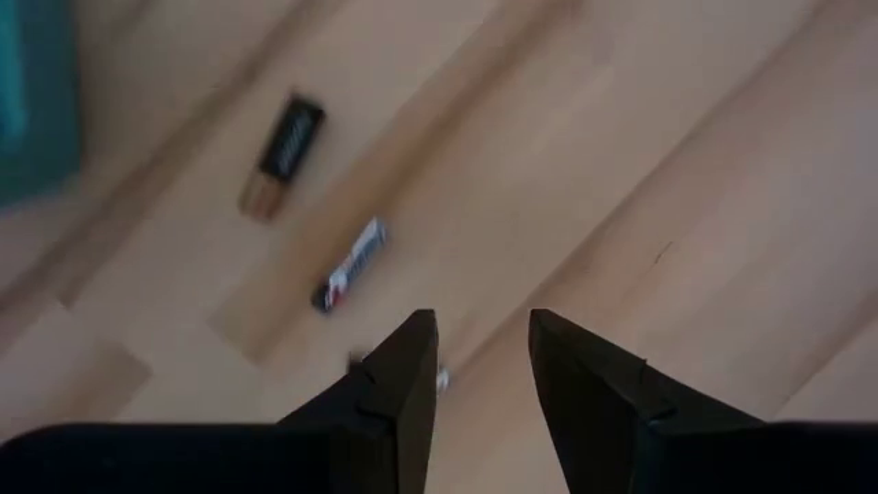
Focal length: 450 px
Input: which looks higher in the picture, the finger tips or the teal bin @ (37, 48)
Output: In the picture, the teal bin @ (37, 48) appears higher than the finger tips.
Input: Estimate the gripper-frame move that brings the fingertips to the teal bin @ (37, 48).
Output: It's 0.131 m to the left, 0.067 m up and 0.047 m forward in the gripper's frame.
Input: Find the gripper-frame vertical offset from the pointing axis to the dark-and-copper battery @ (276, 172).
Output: The gripper should go 0.028 m up.
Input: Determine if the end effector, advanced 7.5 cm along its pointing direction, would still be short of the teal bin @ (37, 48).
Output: No
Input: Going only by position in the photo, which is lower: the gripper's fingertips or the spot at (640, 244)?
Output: The gripper's fingertips are lower in the photo.
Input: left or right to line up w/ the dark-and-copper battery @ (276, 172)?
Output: The answer is left.
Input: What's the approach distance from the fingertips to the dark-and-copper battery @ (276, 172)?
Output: Still 0.063 m.
